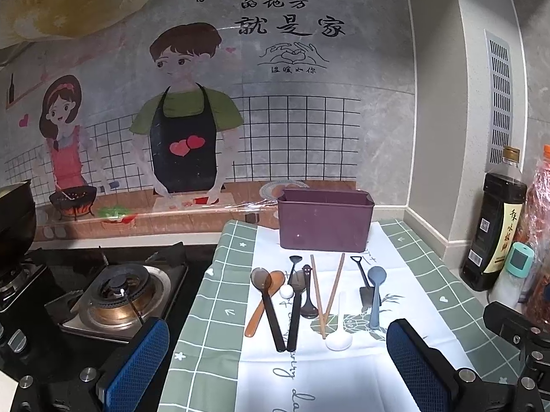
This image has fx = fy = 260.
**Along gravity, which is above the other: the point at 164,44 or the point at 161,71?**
It's the point at 164,44.

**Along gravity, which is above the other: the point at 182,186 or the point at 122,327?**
The point at 182,186 is higher.

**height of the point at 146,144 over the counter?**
Its height is 0.23 m.

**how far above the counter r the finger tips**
The drop is 0.17 m.

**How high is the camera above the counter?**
The camera is at 0.26 m.

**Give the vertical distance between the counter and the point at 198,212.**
Its height is 0.05 m.

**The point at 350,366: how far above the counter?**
It's 0.00 m up.

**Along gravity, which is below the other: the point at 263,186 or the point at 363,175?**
It's the point at 263,186.

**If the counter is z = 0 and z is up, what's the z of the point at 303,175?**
It's 0.13 m up.

